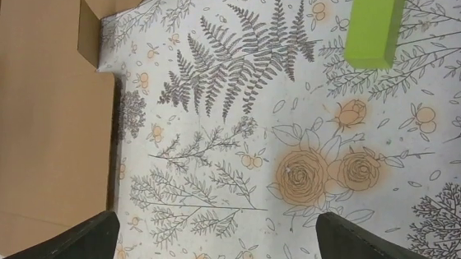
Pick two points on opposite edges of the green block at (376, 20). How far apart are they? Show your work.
Physical span ≈ 3.1 cm
Edges: (350, 16), (400, 25)
Apparent span = √((400 − 350)² + (25 − 16)²) = 51 px
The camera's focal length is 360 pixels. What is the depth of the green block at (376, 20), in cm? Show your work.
Depth = focal length × physical span ÷ apparent span = 360 × 3.1 ÷ 51 = 21.9 cm
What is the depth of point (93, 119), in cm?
40.5
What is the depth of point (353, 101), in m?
0.243
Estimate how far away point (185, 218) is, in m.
0.323
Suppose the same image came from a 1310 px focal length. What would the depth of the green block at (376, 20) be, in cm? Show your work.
Depth = focal length × physical span ÷ apparent span = 1310 × 3.1 ÷ 51 = 79.6 cm
